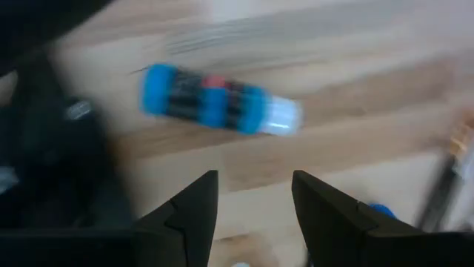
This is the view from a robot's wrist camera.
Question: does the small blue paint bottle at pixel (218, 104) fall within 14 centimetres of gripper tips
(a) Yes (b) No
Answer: a

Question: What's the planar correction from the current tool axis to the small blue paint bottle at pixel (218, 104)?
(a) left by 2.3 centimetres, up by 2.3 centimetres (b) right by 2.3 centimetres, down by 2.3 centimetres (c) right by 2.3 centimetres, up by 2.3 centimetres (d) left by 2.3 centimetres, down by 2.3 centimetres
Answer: a

